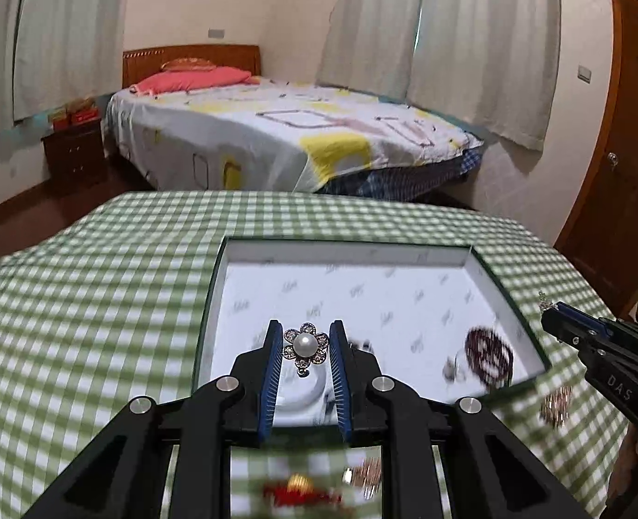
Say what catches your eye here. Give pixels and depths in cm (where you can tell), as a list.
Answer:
- green tray (209, 299): 23.9 cm
- dark bead bracelet (490, 359)
- pearl flower brooch (305, 345): 12.3 cm
- wooden door (631, 145)
- nightstand (75, 152): 128.0 cm
- bed (288, 136): 55.1 cm

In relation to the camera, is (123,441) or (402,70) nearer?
(123,441)

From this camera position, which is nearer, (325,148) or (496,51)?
(325,148)

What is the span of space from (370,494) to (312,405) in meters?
0.086

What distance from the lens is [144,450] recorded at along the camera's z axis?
0.149 feet

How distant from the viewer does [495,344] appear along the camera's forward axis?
0.255 m

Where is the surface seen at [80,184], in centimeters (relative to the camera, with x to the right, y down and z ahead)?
(-164.7, -52.4, 141.9)

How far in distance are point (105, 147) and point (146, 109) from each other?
105.8cm

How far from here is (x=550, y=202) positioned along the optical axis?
4.188ft

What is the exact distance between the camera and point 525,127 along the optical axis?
1.156m

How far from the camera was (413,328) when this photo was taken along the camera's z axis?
0.279 m

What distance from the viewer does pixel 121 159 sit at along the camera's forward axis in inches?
72.48

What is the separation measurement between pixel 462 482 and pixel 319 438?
0.163 metres

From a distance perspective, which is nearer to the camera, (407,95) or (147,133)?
(147,133)

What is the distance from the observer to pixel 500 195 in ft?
4.913

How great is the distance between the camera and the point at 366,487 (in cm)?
15.3

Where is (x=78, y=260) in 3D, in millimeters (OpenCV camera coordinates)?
(-326, 1, 286)

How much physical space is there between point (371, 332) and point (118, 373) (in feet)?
0.791
